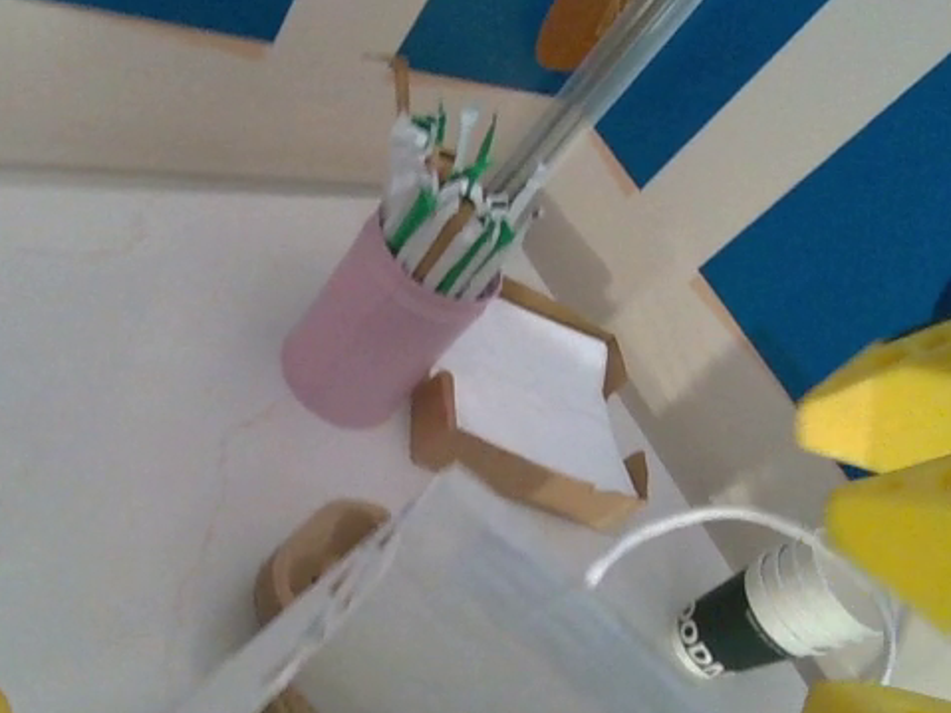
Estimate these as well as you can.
Prompt: Teleop here, how wide is the takeout coffee so I can set the jaws?
(A) 8 cm (B) 4 cm
Response: A

Prompt: Of the white paper bag and the wooden napkin holder, which has the smaller depth?
(A) the wooden napkin holder (B) the white paper bag
Response: B

